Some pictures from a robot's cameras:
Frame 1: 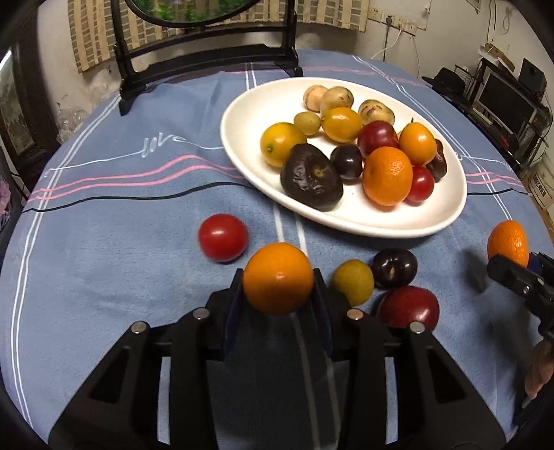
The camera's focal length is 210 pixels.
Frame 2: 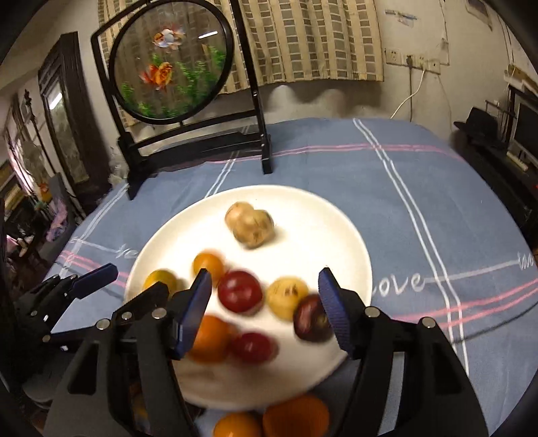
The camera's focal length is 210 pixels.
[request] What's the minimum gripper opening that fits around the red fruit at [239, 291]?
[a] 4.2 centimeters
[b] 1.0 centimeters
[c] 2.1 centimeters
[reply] a
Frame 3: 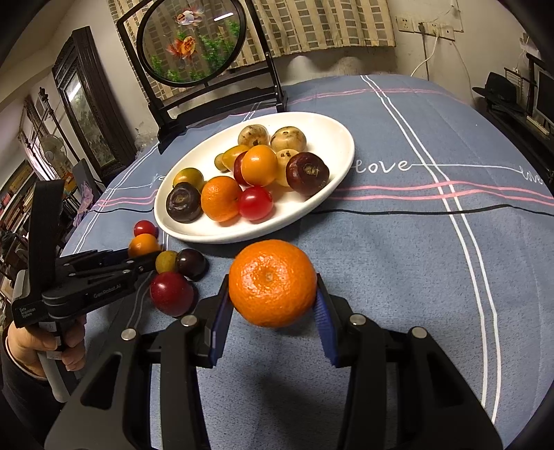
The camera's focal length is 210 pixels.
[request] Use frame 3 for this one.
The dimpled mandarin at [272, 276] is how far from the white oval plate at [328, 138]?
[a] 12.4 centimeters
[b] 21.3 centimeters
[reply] b
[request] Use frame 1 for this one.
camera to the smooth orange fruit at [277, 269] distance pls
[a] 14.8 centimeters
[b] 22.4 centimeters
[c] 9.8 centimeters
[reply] c
